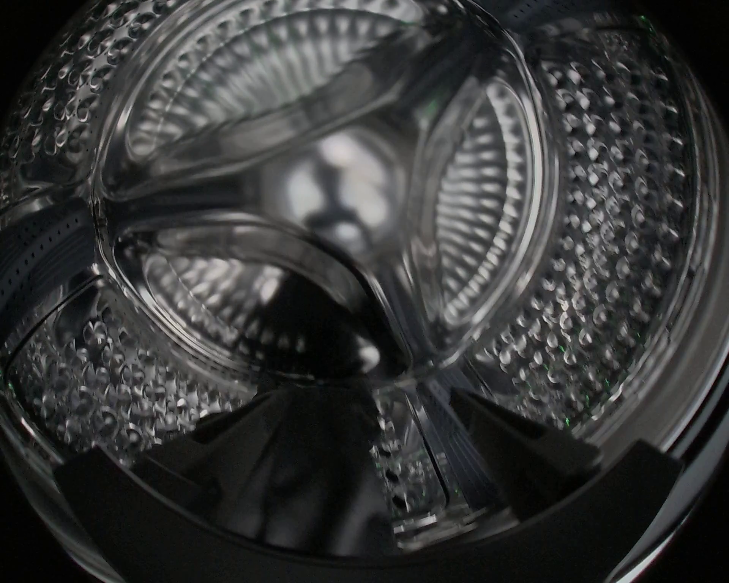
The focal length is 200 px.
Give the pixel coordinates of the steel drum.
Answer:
(608, 229)

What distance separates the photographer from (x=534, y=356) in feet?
0.74

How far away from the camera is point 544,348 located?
0.22 m

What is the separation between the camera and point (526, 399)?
0.22 meters
